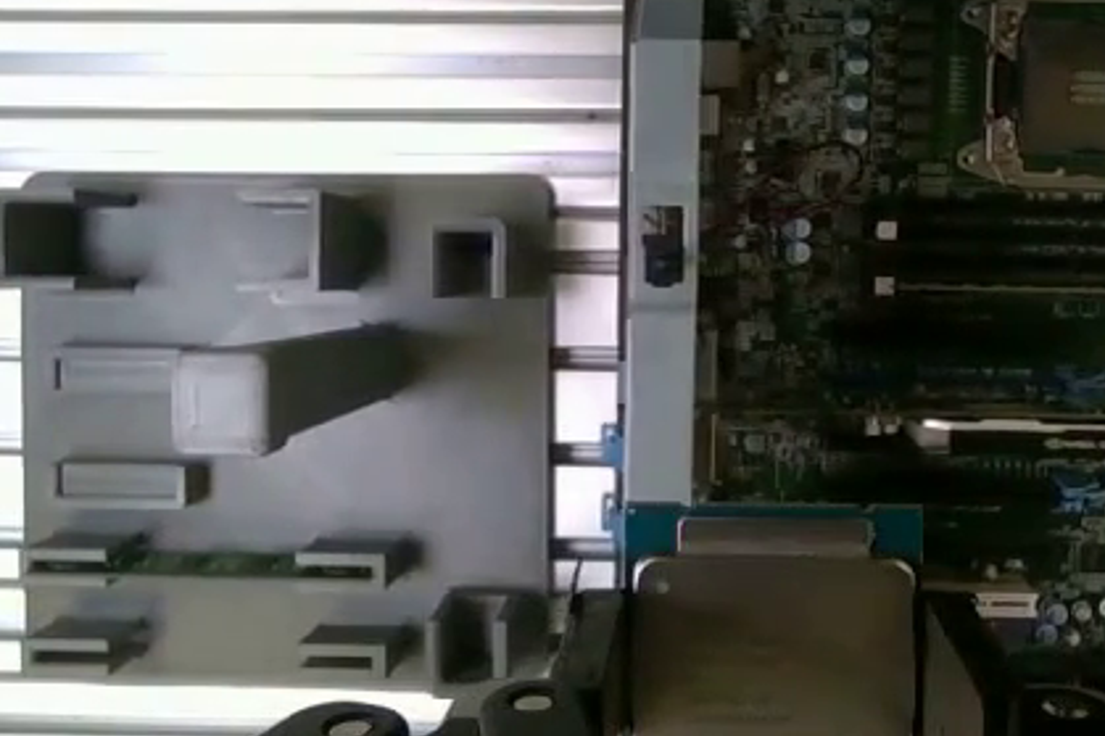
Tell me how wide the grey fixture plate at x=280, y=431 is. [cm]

21.7

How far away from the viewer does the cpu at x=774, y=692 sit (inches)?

6.2

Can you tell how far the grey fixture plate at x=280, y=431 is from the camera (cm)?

29.6

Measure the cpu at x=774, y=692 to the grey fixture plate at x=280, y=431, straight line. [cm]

19.1

